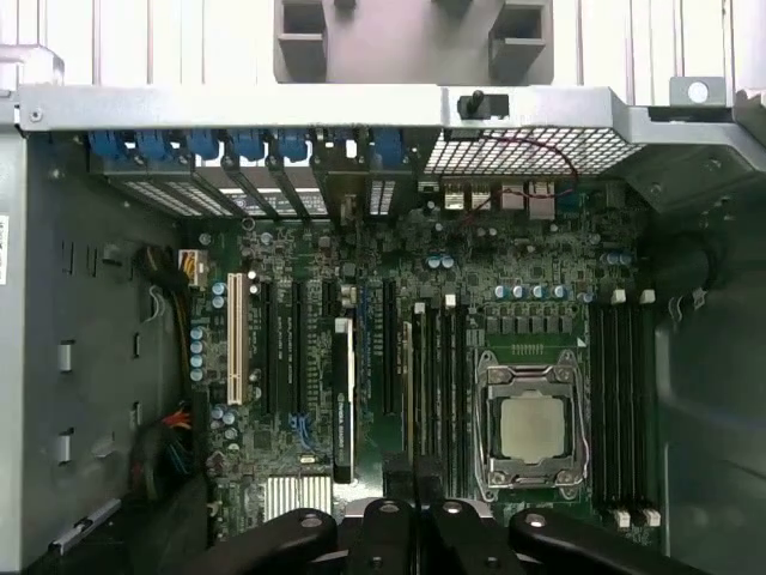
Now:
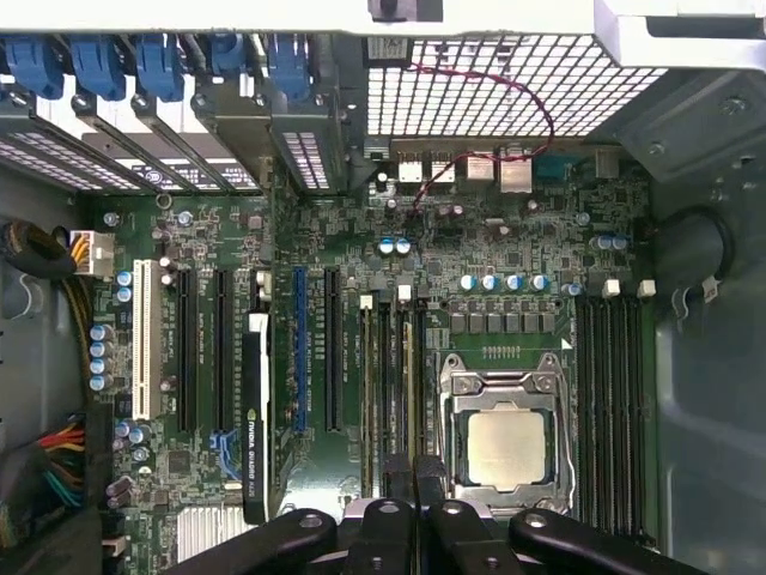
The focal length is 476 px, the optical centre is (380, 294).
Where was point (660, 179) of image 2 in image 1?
[658, 210]
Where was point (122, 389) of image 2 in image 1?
[215, 380]
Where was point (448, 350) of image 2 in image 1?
[483, 347]
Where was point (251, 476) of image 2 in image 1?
[341, 445]
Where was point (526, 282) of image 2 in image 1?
[548, 291]
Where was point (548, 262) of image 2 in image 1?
[566, 275]
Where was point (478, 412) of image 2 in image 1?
[508, 398]
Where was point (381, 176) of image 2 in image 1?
[430, 204]
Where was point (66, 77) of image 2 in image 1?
[220, 143]
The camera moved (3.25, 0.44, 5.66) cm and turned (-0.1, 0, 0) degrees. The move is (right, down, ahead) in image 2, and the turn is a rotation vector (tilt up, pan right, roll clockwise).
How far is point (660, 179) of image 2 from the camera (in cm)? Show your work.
Match in image 1: (658, 210)
Lens distortion: small
Without the rotation = (658, 210) rotated by (0.1, 0, 0) degrees = (658, 209)
Shift in y = 209 - 179 = 30 px
Pixels from centre = 209 - 294 = -85 px
Depth = (focal length · move down - pixels from centre · move ahead) / shift = (476 · 0.44 - (-85) · 5.66) / 30 = (209.44 - (-481.1)) / 30 = 690.54 / 30 = 23.0 cm
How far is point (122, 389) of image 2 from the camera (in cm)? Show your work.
Match in image 1: (215, 380)
Lens distortion: small
Without the rotation = (215, 380) rotated by (0.1, 0, 0) degrees = (215, 379)
Shift in x = 215 - 122 = 93 px
Pixels from centre = 215 - 380 = -165 px
Depth = (focal length · move right - pixels from centre · move ahead) / shift = (476 · 3.25 - (-165) · 5.66) / 93 = (1547 - (-933.9)) / 93 = 2480.9 / 93 = 26.7 cm
